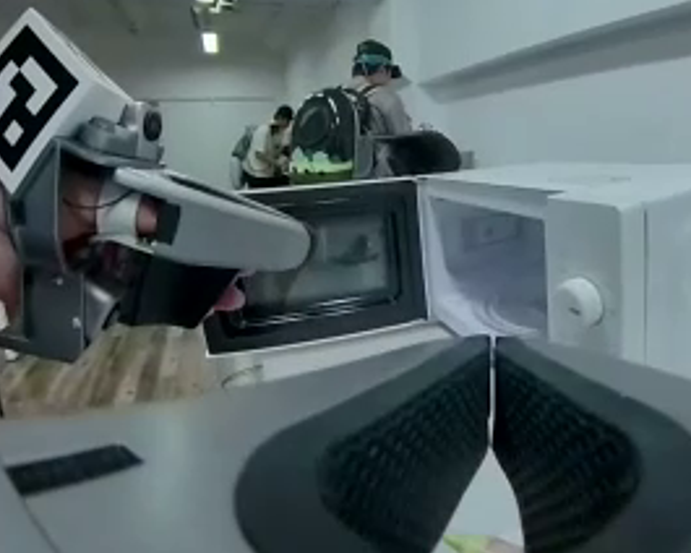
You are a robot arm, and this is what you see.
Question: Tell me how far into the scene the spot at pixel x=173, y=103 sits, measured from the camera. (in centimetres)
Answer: 505.2cm.

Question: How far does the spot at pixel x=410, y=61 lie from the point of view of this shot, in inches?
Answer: 101.7in.

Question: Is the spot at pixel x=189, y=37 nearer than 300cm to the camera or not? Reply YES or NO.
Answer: NO.

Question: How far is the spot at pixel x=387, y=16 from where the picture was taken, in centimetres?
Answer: 250.7cm.

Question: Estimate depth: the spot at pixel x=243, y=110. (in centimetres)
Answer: 523.3cm.

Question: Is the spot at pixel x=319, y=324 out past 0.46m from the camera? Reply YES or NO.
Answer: YES.

